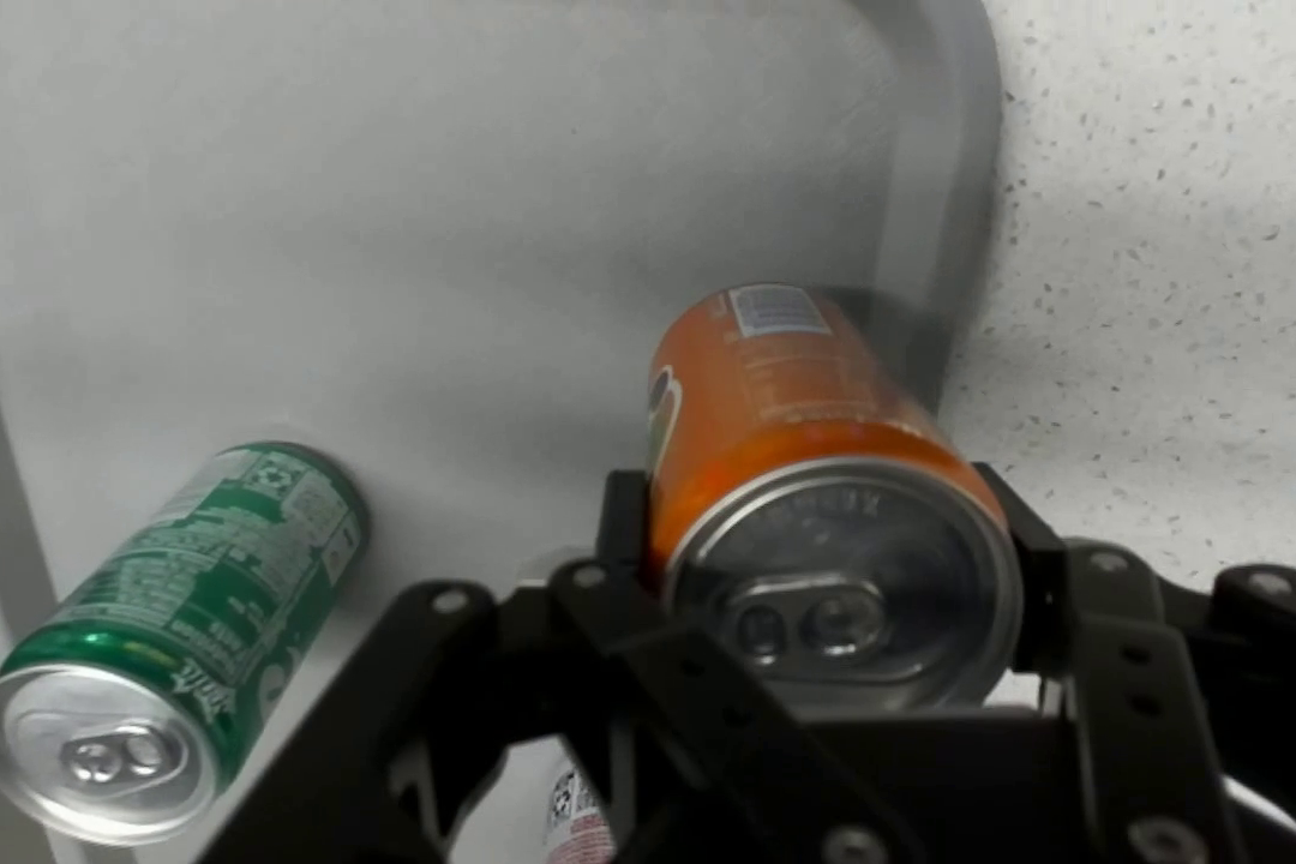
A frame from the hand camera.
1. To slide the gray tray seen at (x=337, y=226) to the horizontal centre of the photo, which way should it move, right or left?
right
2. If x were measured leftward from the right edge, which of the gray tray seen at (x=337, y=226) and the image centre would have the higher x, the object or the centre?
the object
